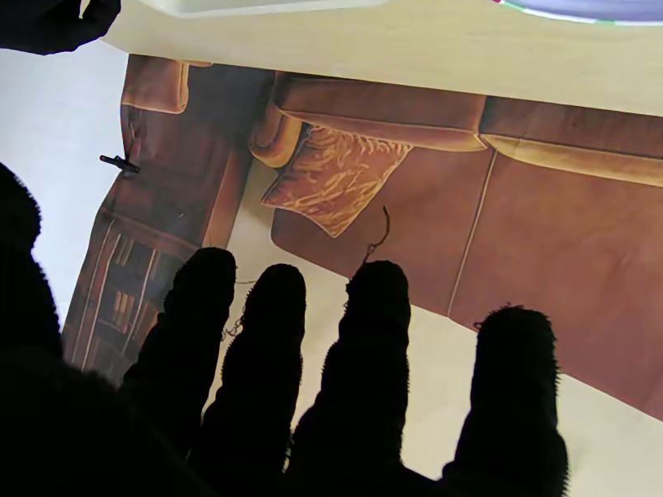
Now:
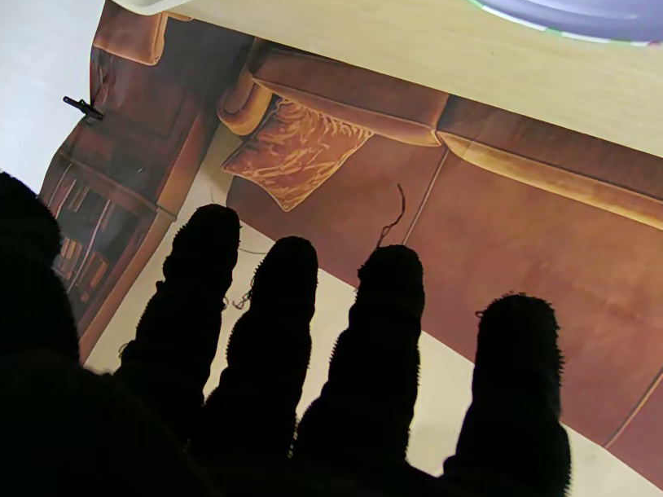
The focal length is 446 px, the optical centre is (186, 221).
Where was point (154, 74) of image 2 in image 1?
[182, 122]
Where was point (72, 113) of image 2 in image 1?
[110, 171]
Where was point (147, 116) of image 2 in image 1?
[180, 163]
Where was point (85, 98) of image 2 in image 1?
[120, 154]
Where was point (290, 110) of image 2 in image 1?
[322, 136]
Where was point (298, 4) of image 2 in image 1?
[319, 35]
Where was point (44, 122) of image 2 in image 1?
[83, 182]
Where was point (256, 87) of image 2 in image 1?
[284, 118]
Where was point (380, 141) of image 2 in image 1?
[422, 153]
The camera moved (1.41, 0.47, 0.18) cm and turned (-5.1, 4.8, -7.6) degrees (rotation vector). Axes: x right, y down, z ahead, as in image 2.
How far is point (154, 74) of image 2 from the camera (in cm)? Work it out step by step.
In image 1: (182, 122)
Lens distortion: small
Corrected for the turn = (182, 122) rotated by (5.1, -4.8, 7.6) degrees = (160, 77)
Shift in x = 160 - 154 = 6 px, too small to triangulate
Estimated depth: about 95.1 cm
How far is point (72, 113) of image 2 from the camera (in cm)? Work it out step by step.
In image 1: (110, 171)
Lens distortion: small
Corrected for the turn = (110, 171) rotated by (5.1, -4.8, 7.6) degrees = (80, 117)
Shift in x = 80 - 72 = 8 px, too small to triangulate
Estimated depth: about 107.3 cm
